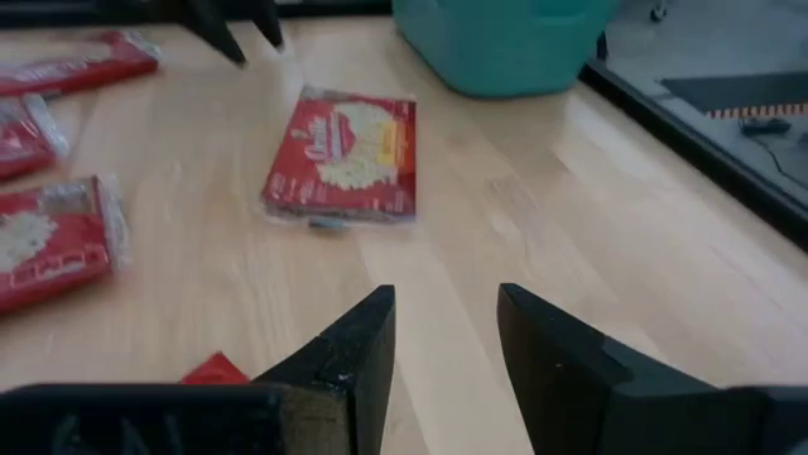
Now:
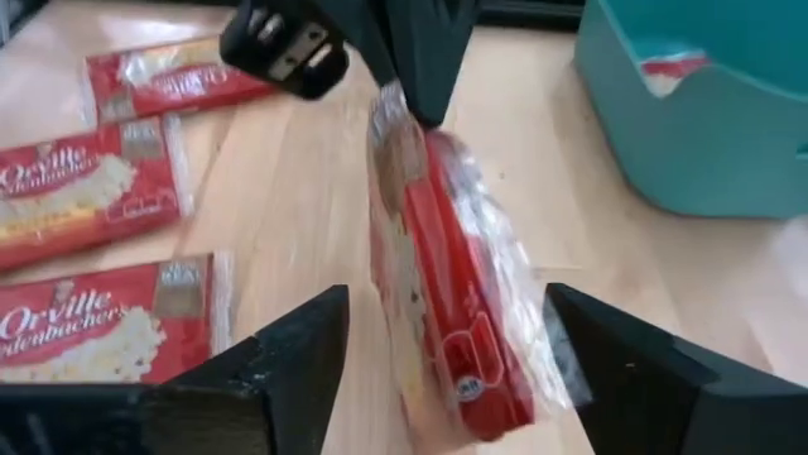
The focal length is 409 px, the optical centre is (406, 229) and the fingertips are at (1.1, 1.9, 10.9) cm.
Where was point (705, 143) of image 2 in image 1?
[479, 27]
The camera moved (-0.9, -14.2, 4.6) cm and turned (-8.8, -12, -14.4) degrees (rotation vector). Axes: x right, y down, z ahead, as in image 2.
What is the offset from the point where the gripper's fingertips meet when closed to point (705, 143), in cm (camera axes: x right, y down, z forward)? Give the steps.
Same point in image 1: (479, 27)
Lens distortion: small
With the camera's turn undone = (479, 27) rotated by (8.8, 12, 14.4) degrees = (651, -37)
Shift in y = -37 − 143 = -180 px
Pixels from centre = -37 − 229 = -266 px
Depth = (focal length × move down − pixels from centre × move ahead) ÷ shift = (409 × (-14.2) − (-266) × 4.6) ÷ (-180) = (-5807.8 − (-1223.6)) ÷ (-180) = -4584.2 ÷ (-180) = 25.5 cm
Right of the camera ≈ 18.9 cm
Down from the camera ≈ -5.4 cm
From the fingertips = (right, down, depth) − fingertips = (18.9, -5.4, 25.5) − (1.1, 1.9, 10.9) = (17.8, -7.3, 14.6) cm
Would the fingertips close on that exact spot? no
